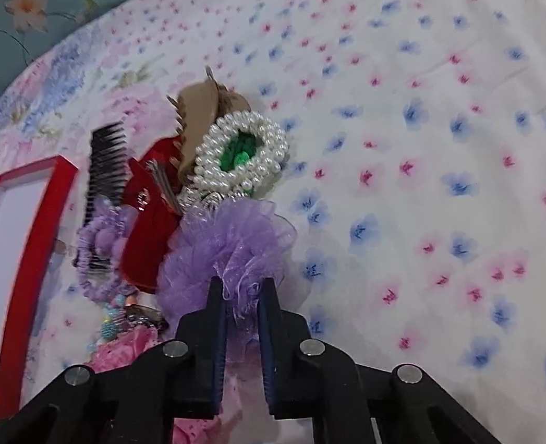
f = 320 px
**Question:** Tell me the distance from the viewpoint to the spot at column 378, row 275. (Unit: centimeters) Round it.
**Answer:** Somewhere near 13 cm.

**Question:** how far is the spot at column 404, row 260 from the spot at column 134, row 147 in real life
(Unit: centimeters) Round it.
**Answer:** 25 cm

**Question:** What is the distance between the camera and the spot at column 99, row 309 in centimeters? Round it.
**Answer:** Somewhere near 21 cm.

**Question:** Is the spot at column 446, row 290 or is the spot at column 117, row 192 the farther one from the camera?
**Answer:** The spot at column 117, row 192 is deeper.

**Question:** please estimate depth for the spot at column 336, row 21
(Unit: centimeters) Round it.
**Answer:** I'd estimate 23 cm.

